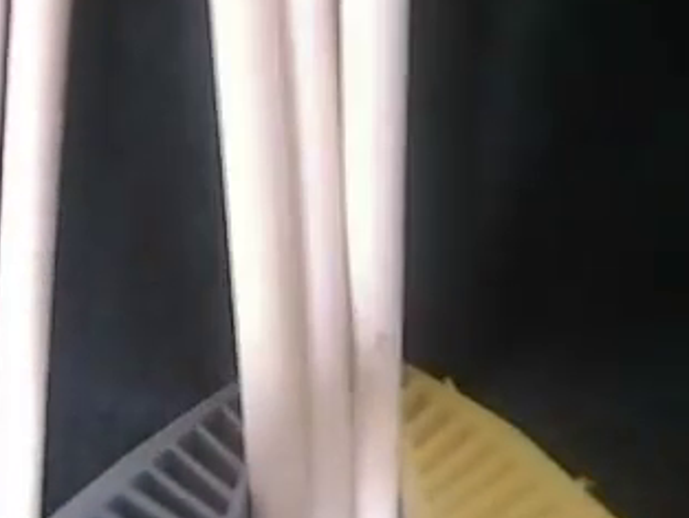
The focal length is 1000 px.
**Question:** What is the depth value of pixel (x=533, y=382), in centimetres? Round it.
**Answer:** 14

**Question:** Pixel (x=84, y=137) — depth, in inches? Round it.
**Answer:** 6

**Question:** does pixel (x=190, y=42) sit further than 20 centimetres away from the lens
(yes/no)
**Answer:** No.

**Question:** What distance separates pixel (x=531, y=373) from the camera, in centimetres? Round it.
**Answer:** 14

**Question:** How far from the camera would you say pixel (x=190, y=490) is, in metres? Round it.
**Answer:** 0.11

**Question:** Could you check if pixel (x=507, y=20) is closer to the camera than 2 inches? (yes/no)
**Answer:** No.

